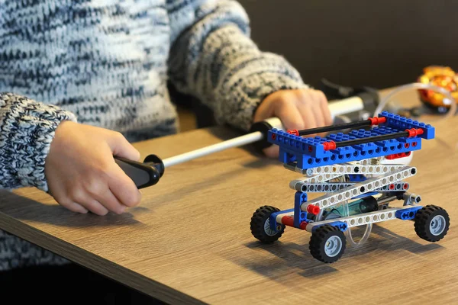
[INFO] how much farther the spot at (46, 97) is than the plastic construction toy located at (349, 184) (mm): 347
[INFO] line length the toy wheel located at (327, 243) to the spot at (35, 110) (mm): 331
[INFO] camera depth of the toy wheel located at (327, 243) (mm): 848
[INFO] 3D distance between the plastic construction toy located at (349, 184) and the spot at (349, 207) (mm): 22
[INFO] the spot at (455, 204) distance from lens (mm): 983
[INFO] estimated depth of the spot at (35, 110) (mm): 1007
